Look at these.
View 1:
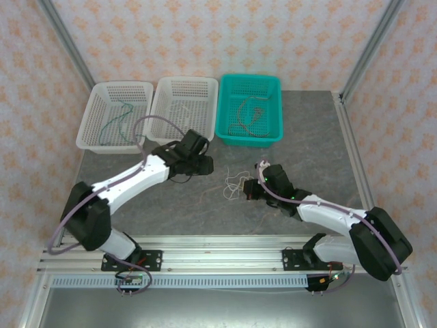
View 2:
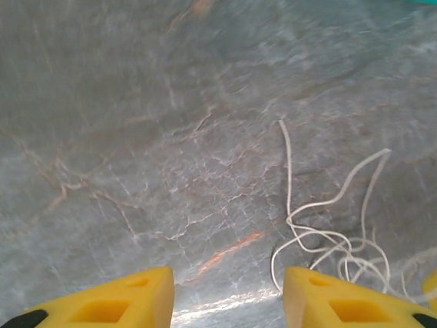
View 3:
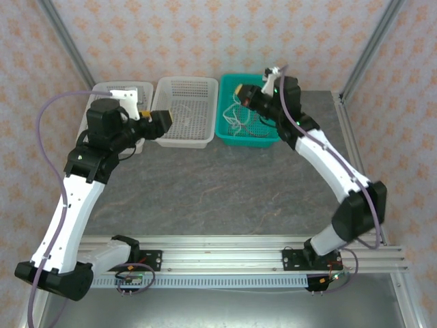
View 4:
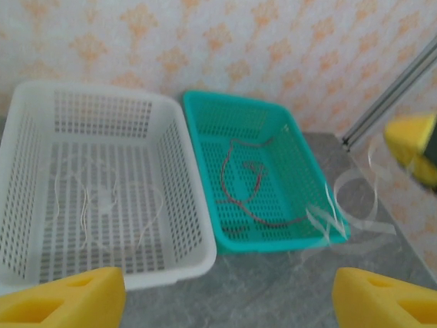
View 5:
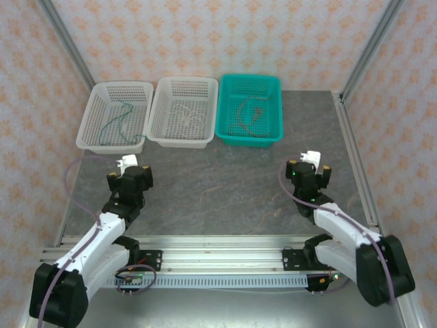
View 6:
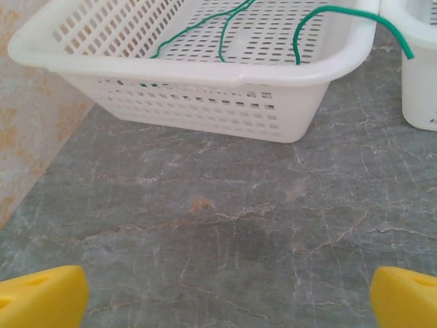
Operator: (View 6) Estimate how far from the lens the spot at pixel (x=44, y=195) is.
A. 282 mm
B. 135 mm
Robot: A. 282 mm
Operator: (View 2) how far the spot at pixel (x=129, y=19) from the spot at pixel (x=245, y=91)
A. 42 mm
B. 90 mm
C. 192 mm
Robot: B. 90 mm
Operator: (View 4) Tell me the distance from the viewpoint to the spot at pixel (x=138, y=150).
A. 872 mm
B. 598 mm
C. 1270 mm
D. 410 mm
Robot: B. 598 mm
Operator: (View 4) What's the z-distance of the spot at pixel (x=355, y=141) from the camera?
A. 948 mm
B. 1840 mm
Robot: A. 948 mm
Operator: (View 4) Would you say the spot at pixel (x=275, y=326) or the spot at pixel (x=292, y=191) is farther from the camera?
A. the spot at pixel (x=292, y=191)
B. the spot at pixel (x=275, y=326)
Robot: A. the spot at pixel (x=292, y=191)
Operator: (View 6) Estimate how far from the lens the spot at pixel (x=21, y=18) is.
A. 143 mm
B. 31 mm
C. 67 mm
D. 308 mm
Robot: D. 308 mm
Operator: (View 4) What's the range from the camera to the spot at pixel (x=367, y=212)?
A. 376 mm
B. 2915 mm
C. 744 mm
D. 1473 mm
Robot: C. 744 mm
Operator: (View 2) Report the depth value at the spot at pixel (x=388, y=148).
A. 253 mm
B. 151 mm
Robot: A. 253 mm
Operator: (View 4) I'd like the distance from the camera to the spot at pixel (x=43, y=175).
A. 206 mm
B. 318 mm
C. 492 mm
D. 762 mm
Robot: C. 492 mm
